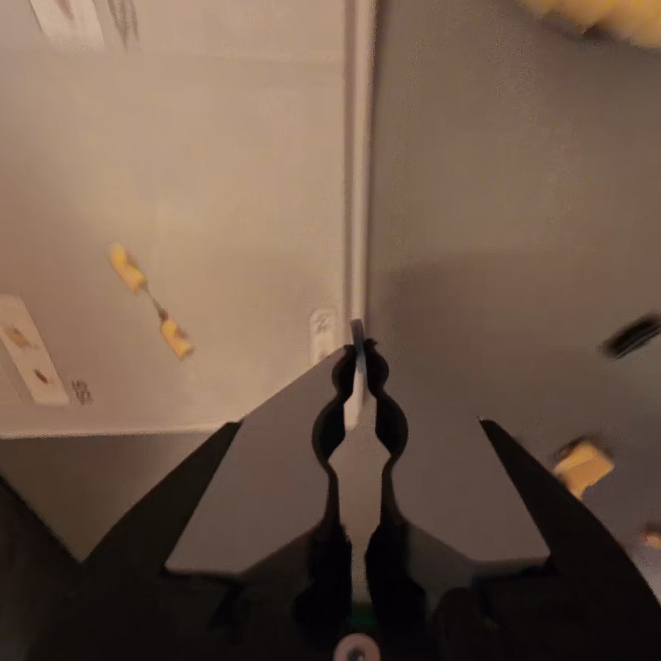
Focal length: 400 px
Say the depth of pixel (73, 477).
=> 23 centimetres
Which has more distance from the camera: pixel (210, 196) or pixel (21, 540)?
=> Pixel (21, 540)
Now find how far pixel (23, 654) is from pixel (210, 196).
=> 27 centimetres
